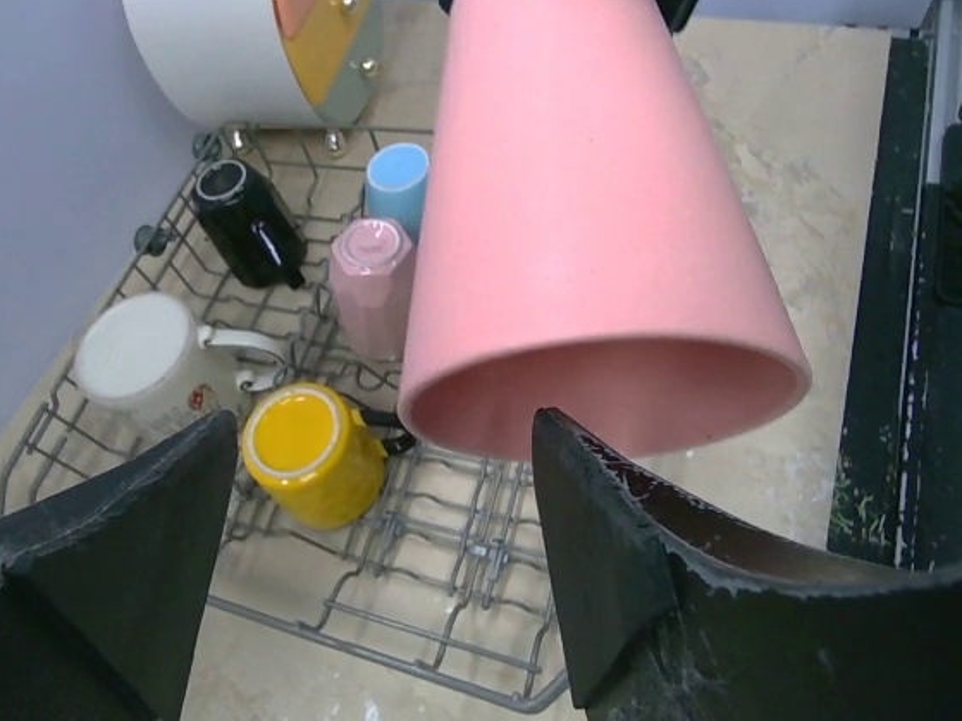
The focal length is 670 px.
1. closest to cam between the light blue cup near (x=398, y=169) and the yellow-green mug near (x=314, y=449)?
The yellow-green mug is nearer the lens.
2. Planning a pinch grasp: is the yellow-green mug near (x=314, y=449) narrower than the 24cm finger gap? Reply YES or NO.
YES
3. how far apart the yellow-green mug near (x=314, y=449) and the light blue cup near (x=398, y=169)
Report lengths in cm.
About 25.1cm apart.
